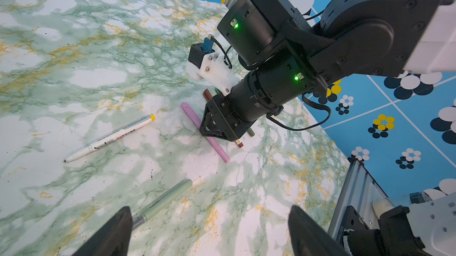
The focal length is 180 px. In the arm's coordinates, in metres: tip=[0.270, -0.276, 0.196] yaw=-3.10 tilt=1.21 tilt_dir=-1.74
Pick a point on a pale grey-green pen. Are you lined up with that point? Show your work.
Pale grey-green pen: pixel (163, 202)
Spot straight below the gripper: (135, 246)
Error right in the picture ≈ 0.023 m
Error up in the picture ≈ 0.046 m
Picture right, in the arm's axes = (cos(yaw), sin(yaw)) = (cos(-3.10), sin(-3.10)) = (-0.999, -0.042)
Picture up, in the arm's axes = (-sin(yaw), cos(yaw)) = (0.042, -0.999)
Move = error right × picture right + error up × picture up = 0.023 × (-0.999, -0.042) + 0.046 × (0.042, -0.999) = (-0.021, -0.047) m
Goal = tip + move = (0.270, -0.276) + (-0.021, -0.047) = (0.249, -0.323) m
Distance to move = √((-0.021)² + (-0.047)²) = 0.051 m
Lined up (within 0.02 m)? 0.051 ≥ 0.02, so no
